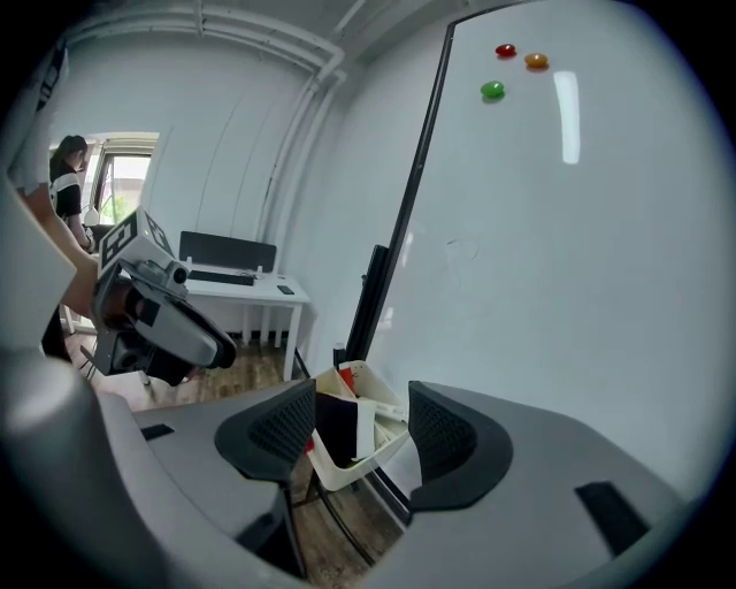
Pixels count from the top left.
The spot at x=451, y=391 is how far from the eraser near x=336, y=429 (cm)? Answer in JSON.
Answer: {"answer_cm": 13.0}
What's the camera's distance to the eraser near x=336, y=429 (cm)? Answer in JSON.
Answer: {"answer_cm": 14.5}
Which of these two is further from the camera: the spot at x=411, y=362, the spot at x=320, y=267? Answer in JSON.
Answer: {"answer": "spot at x=320, y=267"}
Tell me how far into the scene the spot at x=311, y=344 sits, measured from the camera. Use cm. Answer in JSON.
Answer: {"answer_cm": 132.9}
Tell me how far into the scene the spot at x=367, y=335 sits, measured from the camera. Use cm. Answer in JSON.
Answer: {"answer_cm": 24.8}
